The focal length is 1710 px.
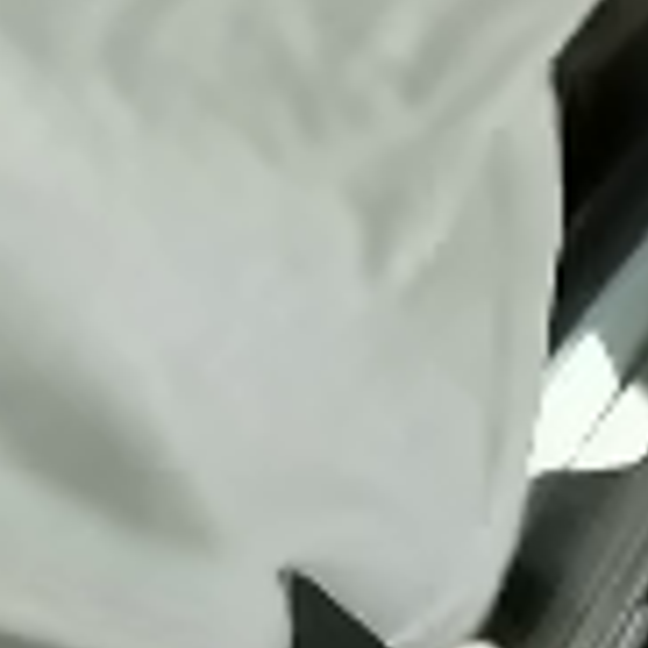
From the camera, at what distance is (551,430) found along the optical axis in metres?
0.70

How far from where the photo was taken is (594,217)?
2.464 ft

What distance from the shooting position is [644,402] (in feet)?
2.52

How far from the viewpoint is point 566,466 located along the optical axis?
71.0 cm

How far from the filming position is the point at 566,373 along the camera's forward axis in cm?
71.4

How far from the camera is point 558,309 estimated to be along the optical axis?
2.354 feet
